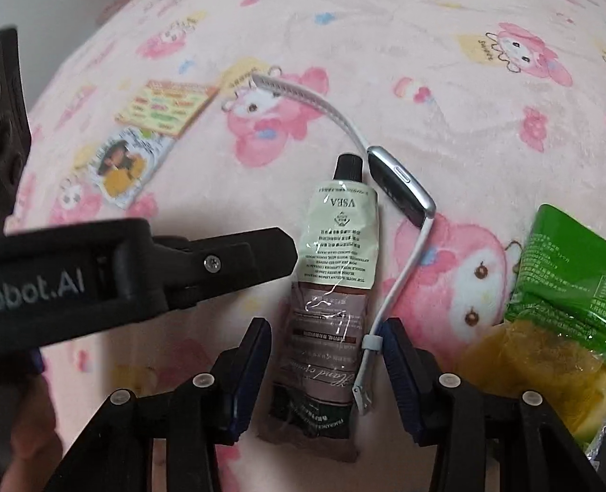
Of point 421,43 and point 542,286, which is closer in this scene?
point 542,286

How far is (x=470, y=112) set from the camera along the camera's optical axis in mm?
136

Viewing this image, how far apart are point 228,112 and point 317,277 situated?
0.133m

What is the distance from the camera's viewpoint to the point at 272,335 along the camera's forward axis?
0.129 m

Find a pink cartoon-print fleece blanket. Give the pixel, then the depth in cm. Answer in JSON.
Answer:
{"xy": [424, 43], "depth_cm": 16.1}

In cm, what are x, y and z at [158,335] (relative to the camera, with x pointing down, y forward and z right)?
(4.9, 14.3, -8.1)

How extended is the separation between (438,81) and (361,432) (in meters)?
0.199

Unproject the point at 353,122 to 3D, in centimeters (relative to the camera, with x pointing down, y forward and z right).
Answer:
(-7.0, 15.2, 2.8)

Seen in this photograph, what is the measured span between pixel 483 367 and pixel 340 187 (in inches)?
3.88

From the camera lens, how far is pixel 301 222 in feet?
0.465

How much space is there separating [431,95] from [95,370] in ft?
0.895

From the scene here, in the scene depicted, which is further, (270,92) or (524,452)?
(270,92)

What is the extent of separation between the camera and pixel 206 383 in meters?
0.076

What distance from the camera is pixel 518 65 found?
137mm

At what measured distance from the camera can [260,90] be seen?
0.181 m

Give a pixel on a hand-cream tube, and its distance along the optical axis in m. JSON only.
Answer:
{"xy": [334, 266], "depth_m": 0.123}

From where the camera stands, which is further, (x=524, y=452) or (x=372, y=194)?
(x=372, y=194)

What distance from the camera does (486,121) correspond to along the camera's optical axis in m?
0.132

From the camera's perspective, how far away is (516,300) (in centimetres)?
8.9
